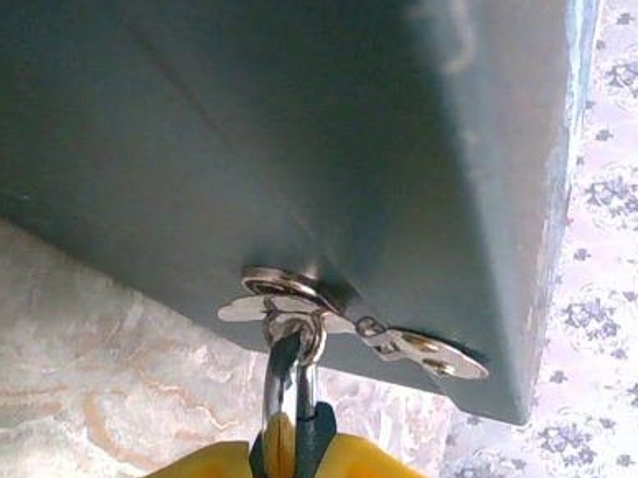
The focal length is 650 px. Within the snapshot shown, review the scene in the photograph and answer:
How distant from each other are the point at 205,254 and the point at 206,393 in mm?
92

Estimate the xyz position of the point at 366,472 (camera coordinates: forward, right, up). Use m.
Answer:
(0.080, 0.006, -0.029)

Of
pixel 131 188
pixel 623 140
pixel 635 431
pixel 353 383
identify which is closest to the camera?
pixel 131 188

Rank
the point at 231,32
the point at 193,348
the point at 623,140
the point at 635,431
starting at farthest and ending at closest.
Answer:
the point at 623,140
the point at 635,431
the point at 193,348
the point at 231,32

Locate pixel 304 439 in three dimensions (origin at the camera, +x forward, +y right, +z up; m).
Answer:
(0.087, -0.002, -0.027)

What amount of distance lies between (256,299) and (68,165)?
0.135 feet

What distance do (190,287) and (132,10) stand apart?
0.236 feet

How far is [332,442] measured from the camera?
87 mm

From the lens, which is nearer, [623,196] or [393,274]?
[393,274]

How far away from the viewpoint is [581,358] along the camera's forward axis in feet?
2.009

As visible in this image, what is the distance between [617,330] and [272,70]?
63.1cm

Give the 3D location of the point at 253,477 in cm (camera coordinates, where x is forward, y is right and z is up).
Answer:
(7.9, -0.8, -2.9)

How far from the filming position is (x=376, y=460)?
8.4 cm

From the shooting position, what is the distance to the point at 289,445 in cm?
8.5

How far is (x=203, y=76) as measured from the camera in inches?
1.89

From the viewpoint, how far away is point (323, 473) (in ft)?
0.257

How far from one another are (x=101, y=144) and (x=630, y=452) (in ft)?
2.076

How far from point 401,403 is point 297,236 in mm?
330

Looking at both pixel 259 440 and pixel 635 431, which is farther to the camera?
pixel 635 431

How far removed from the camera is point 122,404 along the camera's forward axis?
5.44 inches

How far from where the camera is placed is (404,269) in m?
0.076

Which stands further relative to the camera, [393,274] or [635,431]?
[635,431]

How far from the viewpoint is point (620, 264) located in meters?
0.613
